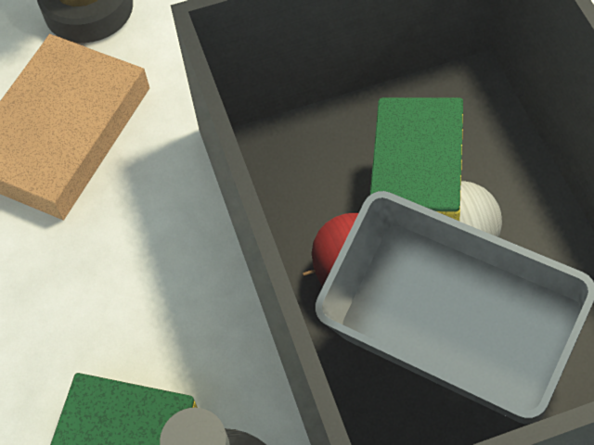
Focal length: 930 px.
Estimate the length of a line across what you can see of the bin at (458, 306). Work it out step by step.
Actual size ~ 16.5 cm
Opposite edges: (339, 253), (569, 355)
Apparent size = sqrt((569 - 339)**2 + (355 - 253)**2) = 252 px
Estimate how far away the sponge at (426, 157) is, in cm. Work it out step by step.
Actual size ~ 6.9 cm
Opposite edges: (373, 156), (461, 159)
Apparent size = sqrt((461 - 373)**2 + (159 - 156)**2) = 88 px
Distance = focal length * actual size / apparent size = 930 * 6.9 / 88 = 72.9 cm
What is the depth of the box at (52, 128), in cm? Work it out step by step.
Actual size ~ 16.0 cm
Opposite edges: (8, 197), (101, 53)
Apparent size = sqrt((101 - 8)**2 + (197 - 53)**2) = 171 px
Distance = focal length * actual size / apparent size = 930 * 16.0 / 171 = 87.0 cm
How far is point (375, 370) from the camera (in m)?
0.743
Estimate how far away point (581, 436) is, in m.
0.575
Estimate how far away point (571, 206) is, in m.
0.807
